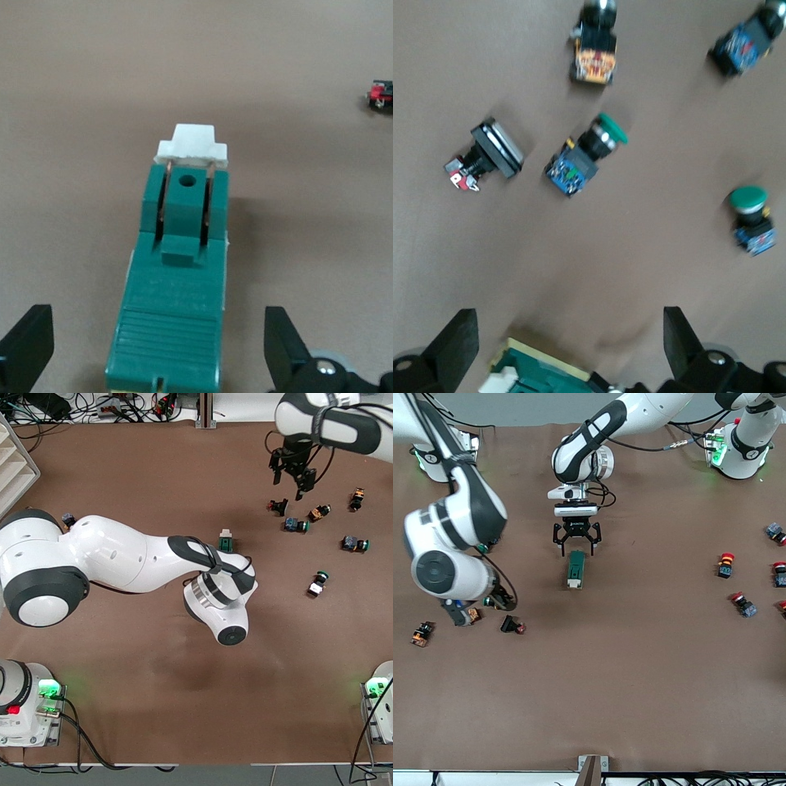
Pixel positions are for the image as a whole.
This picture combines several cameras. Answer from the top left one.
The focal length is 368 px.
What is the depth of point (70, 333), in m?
0.174
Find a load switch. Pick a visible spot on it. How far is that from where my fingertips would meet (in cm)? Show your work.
Where the fingertips would meet: at (158, 327), depth: about 16.4 cm
Load switch: at (170, 321), depth: about 14.9 cm
Ahead = object depth - fingertip depth = 14.9 - 16.4 = -1.5 cm
Right of the fingertips: about 0.6 cm
Down from the fingertips: about -0.8 cm
Total distance = sqrt(ahead^2 + right^2 + down^2) = sqrt((-1.5)^2 + 0.6^2 + (-0.8)^2) = 1.8 cm
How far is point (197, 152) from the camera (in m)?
0.196
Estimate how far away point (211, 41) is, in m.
0.415
